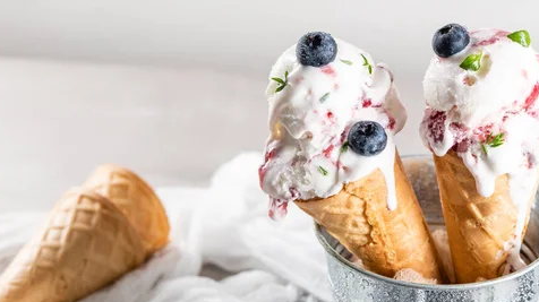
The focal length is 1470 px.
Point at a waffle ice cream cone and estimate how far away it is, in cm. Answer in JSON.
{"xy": [62, 262], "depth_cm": 66.4}
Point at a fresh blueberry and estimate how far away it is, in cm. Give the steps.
Location: (316, 49)
Edge pixels: (297, 52), (335, 45)
Size in pixels = √((335 - 297)² + (52 - 45)²) = 39 px
Actual size ≈ 1.4 cm
Distance from the camera = focal length · actual size / size in pixels = 1470 · 1.4 / 39 = 52.8 cm
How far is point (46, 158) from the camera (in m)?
0.85
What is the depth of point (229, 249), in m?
0.71
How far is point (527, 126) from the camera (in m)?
0.52
